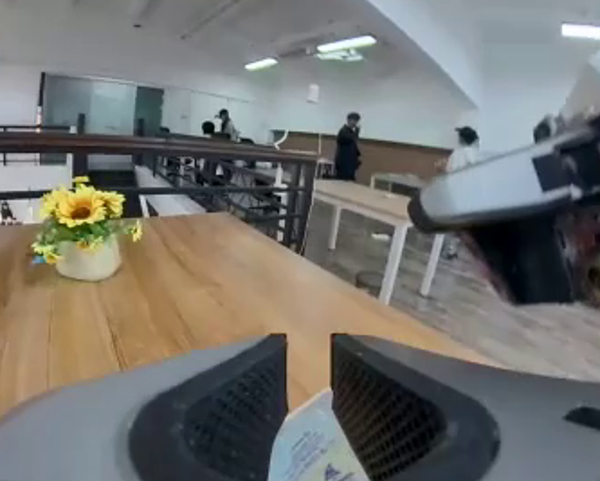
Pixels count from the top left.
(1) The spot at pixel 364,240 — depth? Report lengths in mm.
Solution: Roughly 3291 millimetres
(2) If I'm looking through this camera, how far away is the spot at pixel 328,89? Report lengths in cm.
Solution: Roughly 517.5 centimetres
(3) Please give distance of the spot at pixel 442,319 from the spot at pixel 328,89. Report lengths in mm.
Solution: Roughly 5072 millimetres
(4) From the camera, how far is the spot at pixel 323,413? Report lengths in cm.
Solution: Roughly 23.8 centimetres
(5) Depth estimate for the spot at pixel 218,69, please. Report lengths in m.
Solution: Roughly 5.290 metres
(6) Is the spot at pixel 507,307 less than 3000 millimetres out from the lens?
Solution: Yep
